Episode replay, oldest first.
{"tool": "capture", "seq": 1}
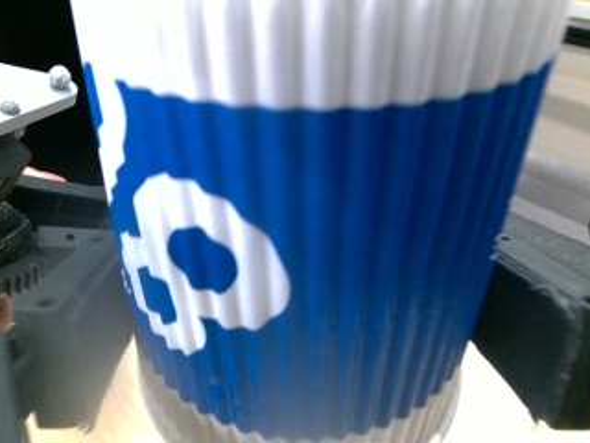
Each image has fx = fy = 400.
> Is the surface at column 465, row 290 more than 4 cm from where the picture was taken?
Yes
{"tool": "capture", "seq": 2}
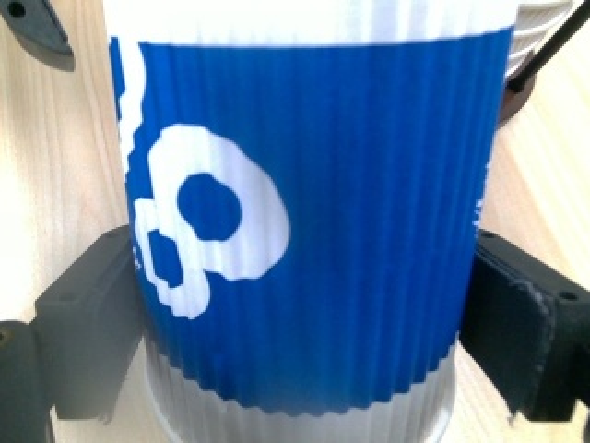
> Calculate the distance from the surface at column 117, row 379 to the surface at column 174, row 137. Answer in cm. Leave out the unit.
4.8
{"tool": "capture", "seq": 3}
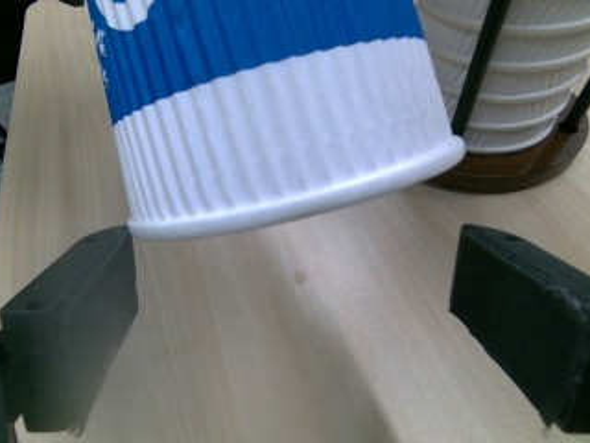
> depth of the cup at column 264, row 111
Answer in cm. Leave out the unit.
6.0
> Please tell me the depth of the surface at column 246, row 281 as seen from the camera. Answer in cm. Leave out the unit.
18.2
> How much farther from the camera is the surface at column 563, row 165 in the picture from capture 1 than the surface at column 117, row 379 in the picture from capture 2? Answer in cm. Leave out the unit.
139.8
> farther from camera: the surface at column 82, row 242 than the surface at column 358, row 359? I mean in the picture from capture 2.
Yes
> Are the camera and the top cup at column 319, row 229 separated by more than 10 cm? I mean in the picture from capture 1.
No
